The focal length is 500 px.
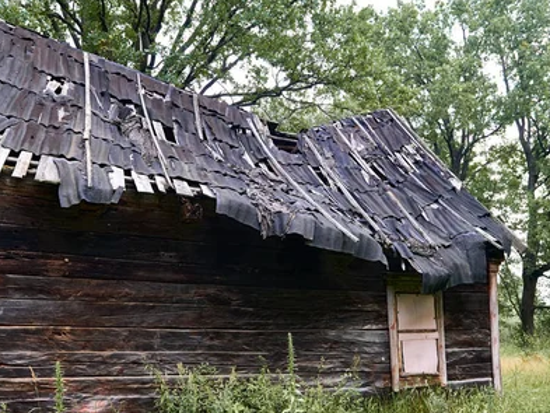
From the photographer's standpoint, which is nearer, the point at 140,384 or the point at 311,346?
the point at 140,384

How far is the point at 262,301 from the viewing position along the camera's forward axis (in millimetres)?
6121

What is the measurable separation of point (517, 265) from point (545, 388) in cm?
1724

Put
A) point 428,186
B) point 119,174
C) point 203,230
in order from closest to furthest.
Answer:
1. point 119,174
2. point 203,230
3. point 428,186

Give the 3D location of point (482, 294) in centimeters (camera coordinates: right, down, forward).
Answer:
(329, 140, 786)

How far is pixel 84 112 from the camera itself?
5.70 meters

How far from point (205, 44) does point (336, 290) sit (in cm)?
895

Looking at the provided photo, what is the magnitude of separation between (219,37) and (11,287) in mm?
10432

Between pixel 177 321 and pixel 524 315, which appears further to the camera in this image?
pixel 524 315

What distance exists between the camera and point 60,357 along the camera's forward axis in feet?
16.1

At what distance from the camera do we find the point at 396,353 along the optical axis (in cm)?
684

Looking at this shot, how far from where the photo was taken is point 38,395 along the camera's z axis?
15.6 feet

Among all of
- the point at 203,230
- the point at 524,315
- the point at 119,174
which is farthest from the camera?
the point at 524,315

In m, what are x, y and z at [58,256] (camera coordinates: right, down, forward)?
(-2.21, 0.51, 5.08)

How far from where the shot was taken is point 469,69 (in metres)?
21.7

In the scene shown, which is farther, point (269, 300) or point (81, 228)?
point (269, 300)

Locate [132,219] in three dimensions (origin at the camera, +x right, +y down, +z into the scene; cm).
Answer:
(-157, 14, 548)

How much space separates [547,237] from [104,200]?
62.7 feet

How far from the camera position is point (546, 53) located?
799 inches

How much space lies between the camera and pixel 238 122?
7.31 m

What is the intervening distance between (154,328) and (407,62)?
20.2m

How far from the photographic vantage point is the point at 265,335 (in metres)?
6.06

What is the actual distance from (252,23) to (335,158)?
589cm
